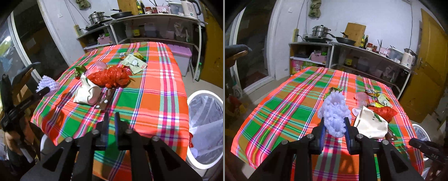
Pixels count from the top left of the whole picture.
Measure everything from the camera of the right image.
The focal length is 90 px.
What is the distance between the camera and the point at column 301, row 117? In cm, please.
roughly 20.7 centimetres

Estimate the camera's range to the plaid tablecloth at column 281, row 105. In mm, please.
roughly 219 millimetres

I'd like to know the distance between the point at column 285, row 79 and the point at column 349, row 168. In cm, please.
roughly 153.3 centimetres

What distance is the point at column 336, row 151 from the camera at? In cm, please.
roughly 15.0 centimetres

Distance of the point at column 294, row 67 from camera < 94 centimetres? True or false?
false

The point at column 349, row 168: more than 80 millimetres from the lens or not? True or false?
true

